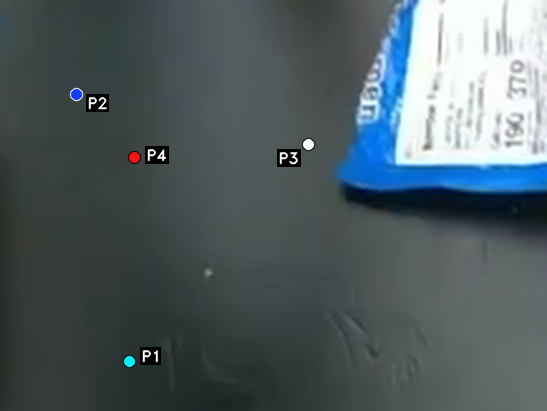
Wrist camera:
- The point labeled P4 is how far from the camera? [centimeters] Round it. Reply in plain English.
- The distance between the lens and the point labeled P4 is 33 cm.
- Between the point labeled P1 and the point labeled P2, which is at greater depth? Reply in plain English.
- Between the point labeled P1 and the point labeled P2, the one lying at greater depth is the point labeled P2.
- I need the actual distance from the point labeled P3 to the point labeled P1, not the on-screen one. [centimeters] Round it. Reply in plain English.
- A string stretched from the point labeled P3 to the point labeled P1 would measure 10 cm.
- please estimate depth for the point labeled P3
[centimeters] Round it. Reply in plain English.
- From the viewpoint of this photo, the point labeled P3 is 32 cm away.
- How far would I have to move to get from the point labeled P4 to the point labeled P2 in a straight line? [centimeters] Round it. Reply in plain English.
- Measured in 3D, the distance from the point labeled P4 to the point labeled P2 is 5 cm.
